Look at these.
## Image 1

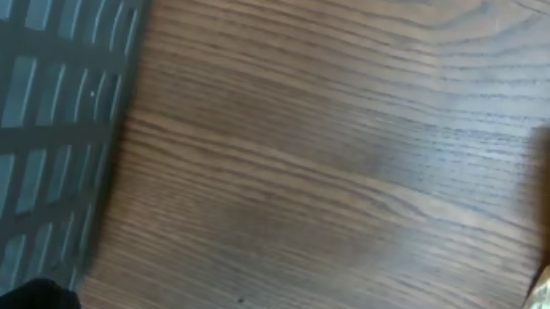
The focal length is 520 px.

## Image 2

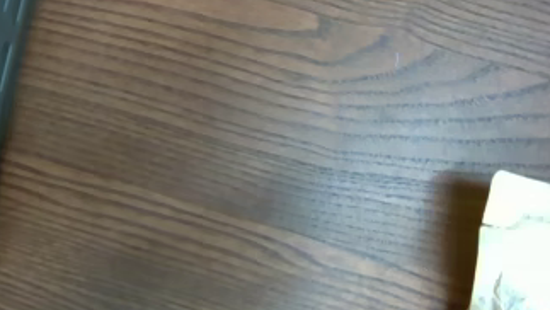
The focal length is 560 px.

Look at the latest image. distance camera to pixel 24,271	12.1 in
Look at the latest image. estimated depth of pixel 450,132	12.7 in
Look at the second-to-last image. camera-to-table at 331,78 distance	12.2 in
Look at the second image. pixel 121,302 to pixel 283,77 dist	6.2 in
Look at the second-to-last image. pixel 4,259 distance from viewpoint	8.5 in
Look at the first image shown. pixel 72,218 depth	11.0 in
